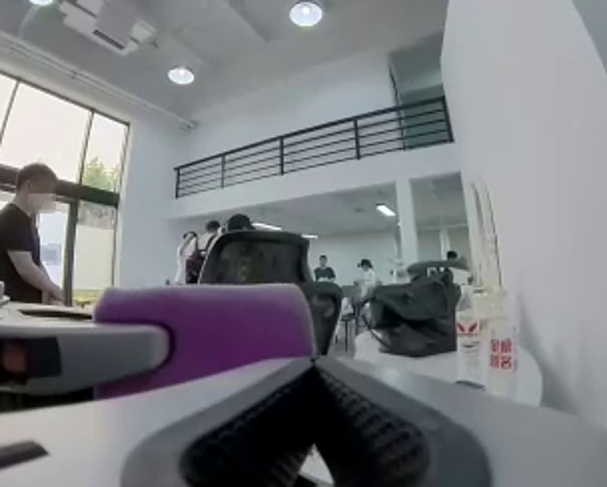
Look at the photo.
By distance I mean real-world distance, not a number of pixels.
> Now find how far point (x=214, y=68) is from point (x=162, y=252). Round it. Say it as you would aloud.
three hundred sixty-nine centimetres
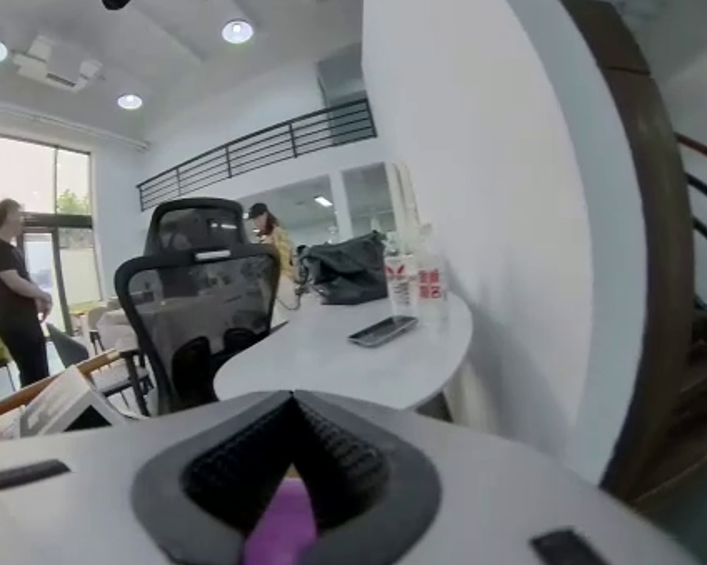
> Now find how far point (x=527, y=259) is from point (x=299, y=209). Round it. Say it as you would aloud.
four hundred twenty-five centimetres
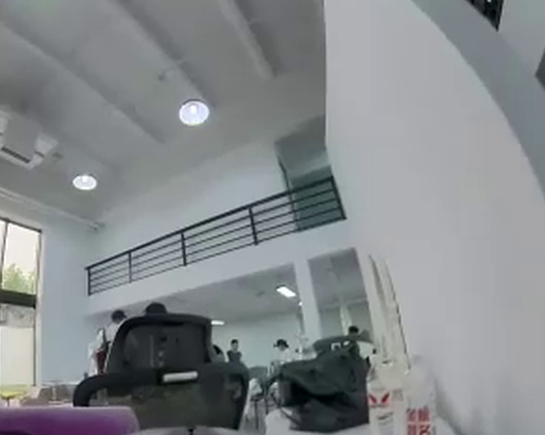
> Now find how far point (x=145, y=280) is from point (x=152, y=287). Round it. Say it as you would aloud.
twenty-five centimetres
